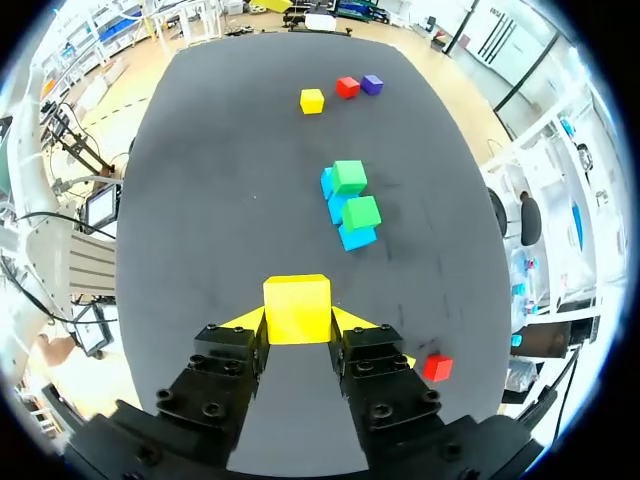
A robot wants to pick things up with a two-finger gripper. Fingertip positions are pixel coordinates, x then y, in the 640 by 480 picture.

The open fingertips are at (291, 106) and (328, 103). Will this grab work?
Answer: Yes

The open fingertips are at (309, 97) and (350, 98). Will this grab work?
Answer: No

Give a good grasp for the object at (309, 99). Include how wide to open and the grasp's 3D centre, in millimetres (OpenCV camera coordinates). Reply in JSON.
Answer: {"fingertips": [[294, 105], [326, 104]], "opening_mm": 53, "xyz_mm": [7, -207, 297]}

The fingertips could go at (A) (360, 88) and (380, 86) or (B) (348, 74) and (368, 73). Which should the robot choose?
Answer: A

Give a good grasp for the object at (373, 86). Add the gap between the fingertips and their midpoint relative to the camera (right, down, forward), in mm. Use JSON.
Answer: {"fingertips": [[359, 79], [382, 95]], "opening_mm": 58, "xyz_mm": [128, -289, 331]}

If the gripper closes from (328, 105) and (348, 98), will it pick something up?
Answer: No

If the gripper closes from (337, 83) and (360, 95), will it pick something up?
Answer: Yes

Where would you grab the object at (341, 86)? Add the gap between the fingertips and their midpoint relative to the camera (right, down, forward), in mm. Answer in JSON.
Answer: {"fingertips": [[340, 97], [360, 90]], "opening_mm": 53, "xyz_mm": [81, -251, 316]}

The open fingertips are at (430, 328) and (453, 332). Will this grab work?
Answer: No

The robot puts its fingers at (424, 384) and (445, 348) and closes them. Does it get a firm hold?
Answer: Yes

